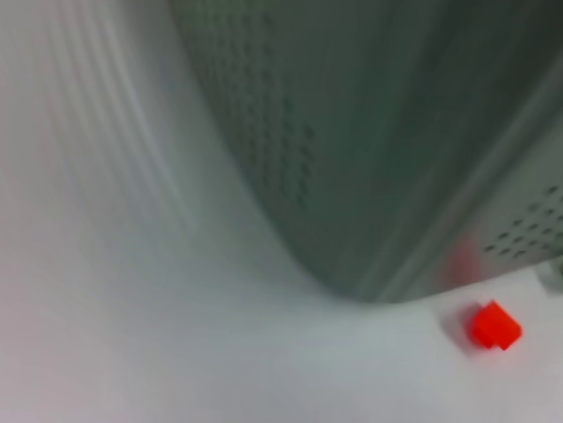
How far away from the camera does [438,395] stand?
22.9 centimetres

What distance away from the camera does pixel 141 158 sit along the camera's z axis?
26.2cm

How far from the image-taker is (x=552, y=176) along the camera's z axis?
0.14 m

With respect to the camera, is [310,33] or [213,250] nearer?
[310,33]

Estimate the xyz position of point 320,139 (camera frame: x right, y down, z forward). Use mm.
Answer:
(10, -19, 157)

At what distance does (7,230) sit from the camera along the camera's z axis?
245mm

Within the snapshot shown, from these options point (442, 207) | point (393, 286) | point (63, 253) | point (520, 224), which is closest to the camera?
point (442, 207)

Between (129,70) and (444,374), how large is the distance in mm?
189

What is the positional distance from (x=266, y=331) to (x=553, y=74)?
0.16 m

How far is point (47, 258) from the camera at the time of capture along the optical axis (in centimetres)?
24.1

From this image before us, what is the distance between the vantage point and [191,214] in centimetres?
25.3

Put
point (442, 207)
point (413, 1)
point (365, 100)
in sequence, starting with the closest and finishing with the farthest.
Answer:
point (413, 1) → point (365, 100) → point (442, 207)

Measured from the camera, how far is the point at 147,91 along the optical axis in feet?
0.91

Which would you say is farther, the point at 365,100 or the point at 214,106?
the point at 214,106

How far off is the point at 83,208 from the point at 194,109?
0.215 feet

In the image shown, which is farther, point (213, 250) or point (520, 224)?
point (213, 250)

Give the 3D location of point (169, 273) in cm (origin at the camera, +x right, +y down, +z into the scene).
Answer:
(-4.4, 2.5, 24.2)

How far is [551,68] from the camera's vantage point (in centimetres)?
9.7

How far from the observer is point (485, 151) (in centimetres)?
12.2

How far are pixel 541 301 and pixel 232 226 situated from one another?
0.425 ft

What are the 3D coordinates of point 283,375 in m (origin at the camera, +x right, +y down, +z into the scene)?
(0.001, 0.062, 0.228)

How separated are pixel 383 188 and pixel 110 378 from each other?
134 mm

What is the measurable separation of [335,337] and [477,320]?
0.05 metres
